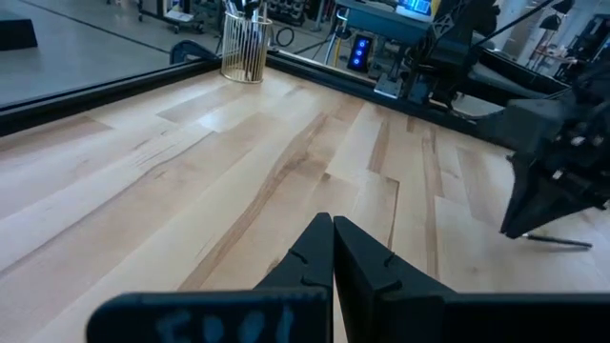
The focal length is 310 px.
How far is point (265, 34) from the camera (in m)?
0.525
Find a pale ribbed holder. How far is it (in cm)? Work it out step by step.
Position in the image: (246, 32)
Endpoints: (239, 81), (248, 19)
Apparent span = √((248 - 239)² + (81 - 19)²) = 63 px
Physical span ≈ 10.1 cm
Depth = focal length · physical span / apparent span = 310 · 10.1 / 63 = 49.7 cm
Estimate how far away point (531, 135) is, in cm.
24.8
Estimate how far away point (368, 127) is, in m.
0.505
